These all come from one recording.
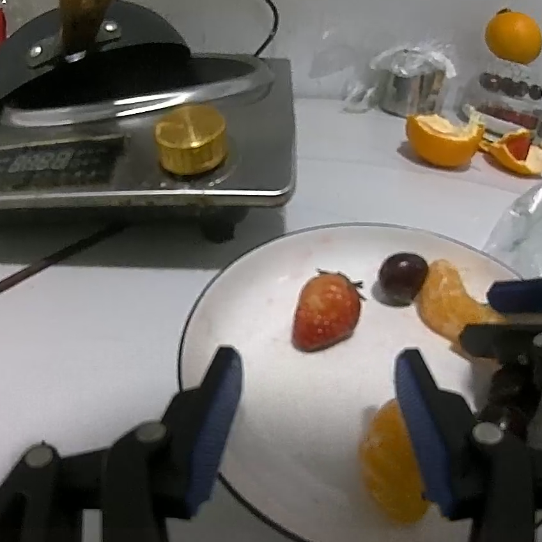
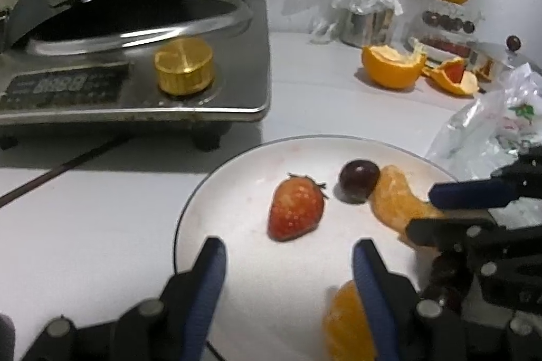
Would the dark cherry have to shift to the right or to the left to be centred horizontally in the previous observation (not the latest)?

Left.

